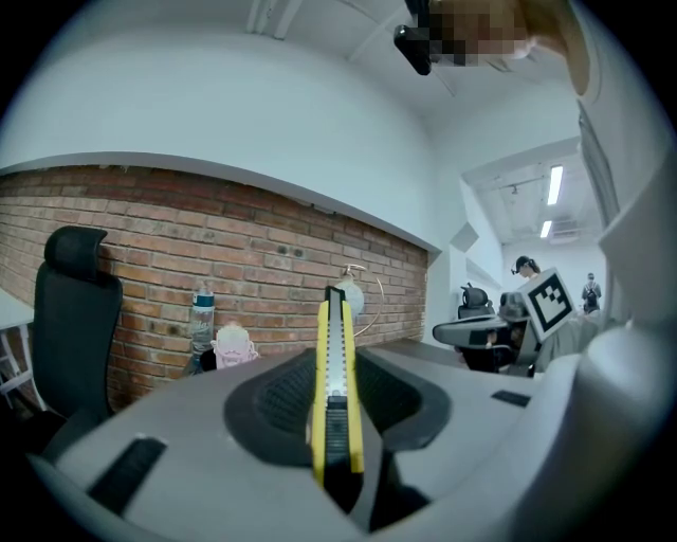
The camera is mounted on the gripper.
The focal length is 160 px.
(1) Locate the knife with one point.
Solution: (333, 381)
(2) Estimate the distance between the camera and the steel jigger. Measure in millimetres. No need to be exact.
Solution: I can't tell, because I don't see any steel jigger.
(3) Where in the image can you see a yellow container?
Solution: There isn't a yellow container in this view.
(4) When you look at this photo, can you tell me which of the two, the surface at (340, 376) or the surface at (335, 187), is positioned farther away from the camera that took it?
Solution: The more distant is the surface at (335, 187).
